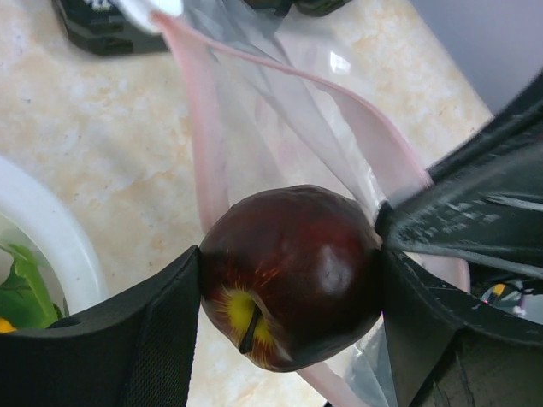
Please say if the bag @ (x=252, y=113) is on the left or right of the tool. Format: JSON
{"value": "left"}
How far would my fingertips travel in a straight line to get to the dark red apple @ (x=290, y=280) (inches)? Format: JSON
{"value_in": 1.3}
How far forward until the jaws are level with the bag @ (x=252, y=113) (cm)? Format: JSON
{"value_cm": 22.6}
